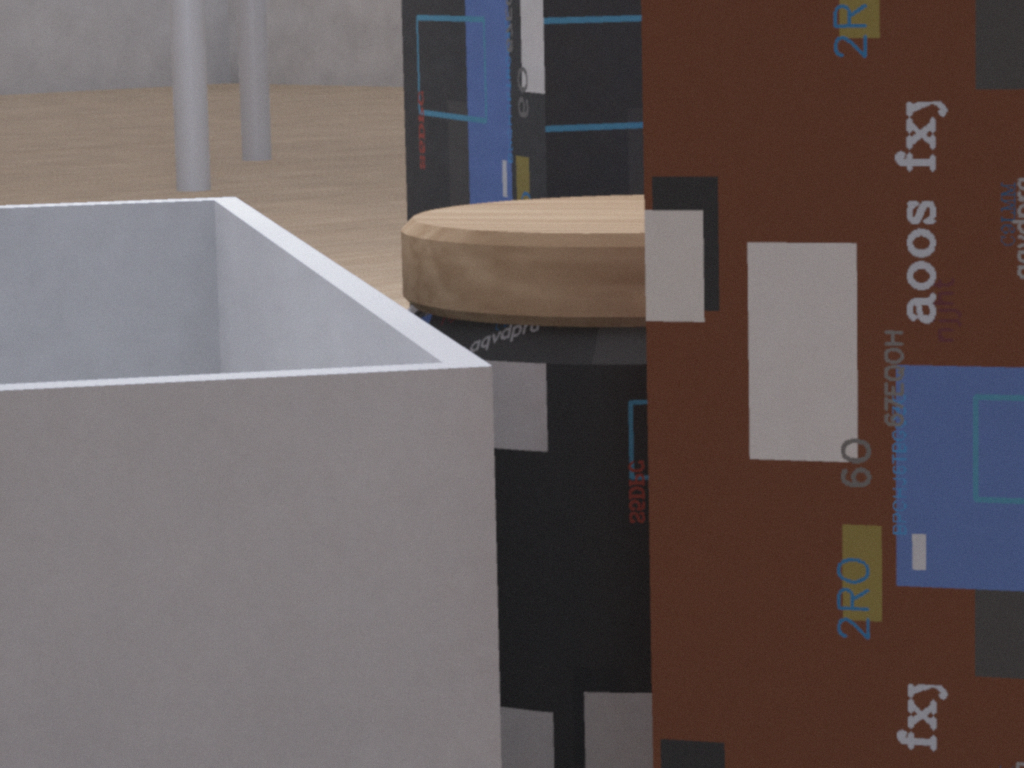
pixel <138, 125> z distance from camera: 3423 mm
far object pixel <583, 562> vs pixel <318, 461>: pixel <583, 562>
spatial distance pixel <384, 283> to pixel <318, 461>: 1242 mm
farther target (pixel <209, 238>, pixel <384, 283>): pixel <384, 283>
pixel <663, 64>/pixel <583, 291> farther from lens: pixel <583, 291>
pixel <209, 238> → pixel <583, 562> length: 220 mm
